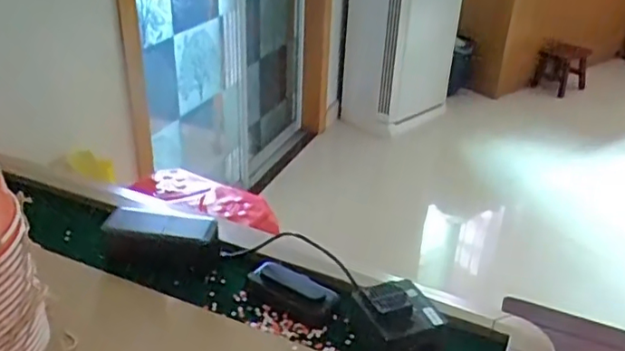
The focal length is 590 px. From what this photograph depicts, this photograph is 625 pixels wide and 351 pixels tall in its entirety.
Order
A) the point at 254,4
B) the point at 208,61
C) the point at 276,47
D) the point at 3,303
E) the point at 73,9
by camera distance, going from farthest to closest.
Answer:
the point at 276,47
the point at 254,4
the point at 208,61
the point at 73,9
the point at 3,303

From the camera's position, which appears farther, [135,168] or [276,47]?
[276,47]

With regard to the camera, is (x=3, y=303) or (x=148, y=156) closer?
(x=3, y=303)

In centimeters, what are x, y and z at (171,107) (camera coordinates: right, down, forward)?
(-45.1, -21.9, 189.3)

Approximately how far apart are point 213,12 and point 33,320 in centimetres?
170.1

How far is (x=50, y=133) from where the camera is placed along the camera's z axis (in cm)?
153.9

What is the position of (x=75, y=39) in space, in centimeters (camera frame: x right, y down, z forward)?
(-57.2, -32.9, 143.0)

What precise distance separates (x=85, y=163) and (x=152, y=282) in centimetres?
66.9

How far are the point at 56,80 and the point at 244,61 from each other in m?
0.979

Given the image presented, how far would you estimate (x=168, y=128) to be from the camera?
187.2cm

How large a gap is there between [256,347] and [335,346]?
86mm

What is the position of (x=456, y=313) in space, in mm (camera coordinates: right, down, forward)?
(158, 152, 650)

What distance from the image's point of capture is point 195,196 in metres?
1.179

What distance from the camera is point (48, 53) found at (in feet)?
4.845

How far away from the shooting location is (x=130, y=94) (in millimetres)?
1505

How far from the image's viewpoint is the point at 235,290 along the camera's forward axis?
0.667 metres

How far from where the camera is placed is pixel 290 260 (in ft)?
2.323

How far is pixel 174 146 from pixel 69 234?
3.865 feet

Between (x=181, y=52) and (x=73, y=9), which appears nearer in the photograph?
(x=73, y=9)

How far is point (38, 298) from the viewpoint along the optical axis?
1.776 ft

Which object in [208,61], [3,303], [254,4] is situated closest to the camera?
[3,303]

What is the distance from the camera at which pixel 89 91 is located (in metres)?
1.493

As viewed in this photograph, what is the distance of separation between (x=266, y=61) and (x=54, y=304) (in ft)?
6.931
